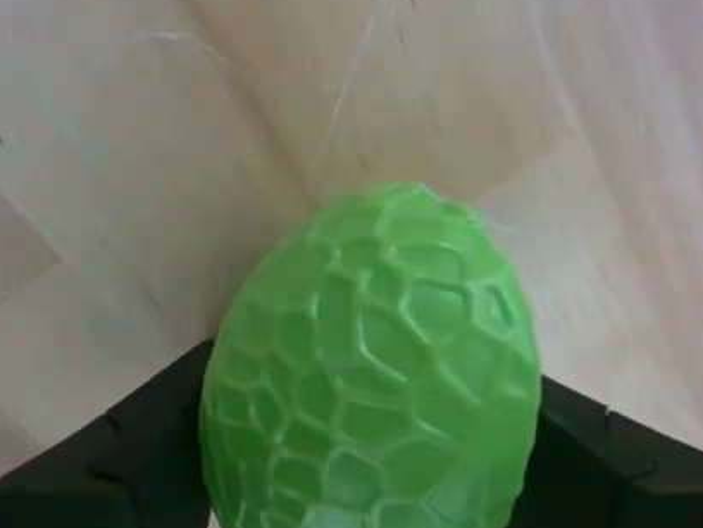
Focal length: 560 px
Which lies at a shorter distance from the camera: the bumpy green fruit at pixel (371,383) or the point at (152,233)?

bumpy green fruit at pixel (371,383)

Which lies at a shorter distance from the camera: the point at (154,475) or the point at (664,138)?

point at (154,475)

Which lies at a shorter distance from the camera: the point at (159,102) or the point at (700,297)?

point at (159,102)

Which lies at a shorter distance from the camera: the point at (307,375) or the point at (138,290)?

point at (307,375)

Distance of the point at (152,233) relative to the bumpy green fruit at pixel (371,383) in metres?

0.053

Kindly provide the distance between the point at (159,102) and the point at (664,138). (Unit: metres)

0.095

